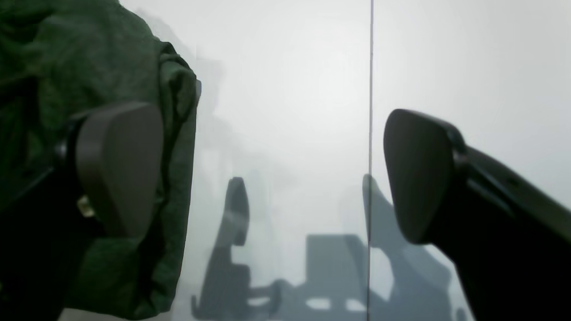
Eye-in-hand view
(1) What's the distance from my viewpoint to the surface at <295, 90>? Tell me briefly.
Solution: 0.224 m, roughly.
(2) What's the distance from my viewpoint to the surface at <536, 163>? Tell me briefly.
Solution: 0.202 m, roughly.
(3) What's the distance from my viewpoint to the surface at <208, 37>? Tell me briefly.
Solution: 0.234 m, roughly.
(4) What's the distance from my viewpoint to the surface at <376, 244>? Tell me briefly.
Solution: 0.214 m, roughly.
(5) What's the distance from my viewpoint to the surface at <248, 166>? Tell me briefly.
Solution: 0.228 m, roughly.
